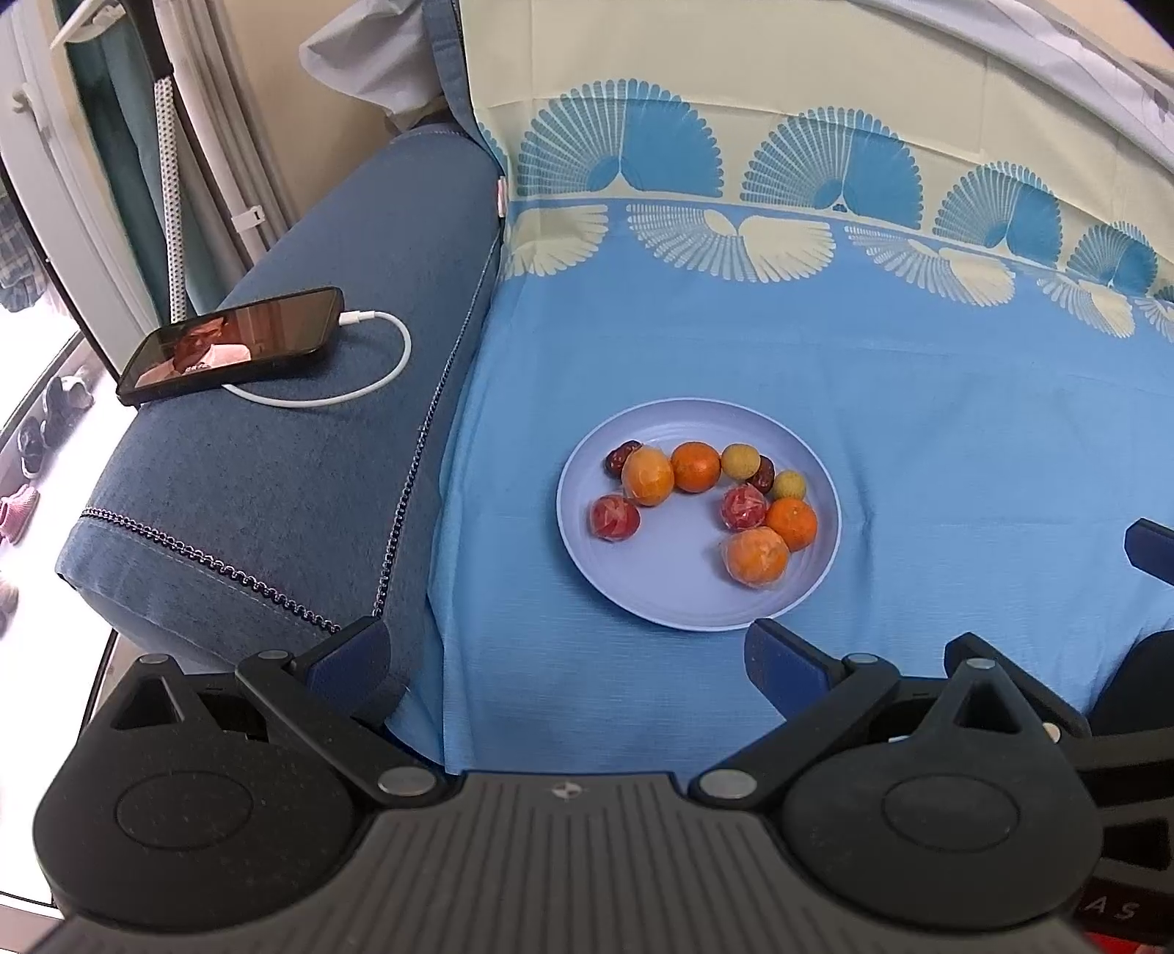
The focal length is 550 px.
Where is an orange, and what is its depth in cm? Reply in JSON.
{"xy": [695, 461], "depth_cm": 37.7}
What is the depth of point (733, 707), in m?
0.299
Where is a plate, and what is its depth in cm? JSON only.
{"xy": [666, 574], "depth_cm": 35.5}
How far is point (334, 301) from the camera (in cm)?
31.1
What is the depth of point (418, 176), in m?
0.504
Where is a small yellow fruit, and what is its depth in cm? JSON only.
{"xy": [739, 459], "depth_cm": 37.1}
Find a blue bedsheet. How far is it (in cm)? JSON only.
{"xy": [992, 448], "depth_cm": 39.3}
